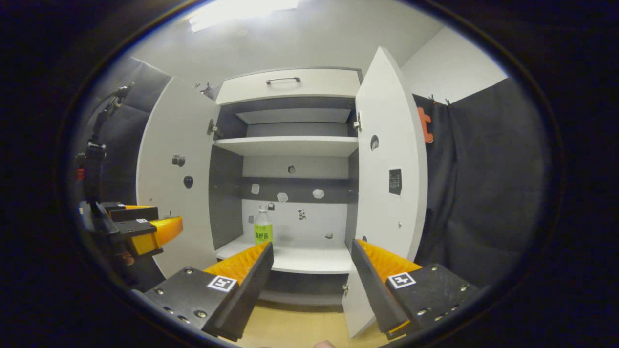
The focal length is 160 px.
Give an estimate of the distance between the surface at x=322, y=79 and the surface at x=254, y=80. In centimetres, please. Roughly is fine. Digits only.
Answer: 24
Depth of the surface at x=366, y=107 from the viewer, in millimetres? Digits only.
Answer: 334
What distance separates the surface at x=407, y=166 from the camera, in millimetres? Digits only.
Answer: 174
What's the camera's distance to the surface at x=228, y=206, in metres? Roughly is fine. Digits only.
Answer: 0.57
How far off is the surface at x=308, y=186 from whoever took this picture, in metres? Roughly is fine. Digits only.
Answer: 0.71
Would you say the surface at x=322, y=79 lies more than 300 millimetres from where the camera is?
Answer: Yes
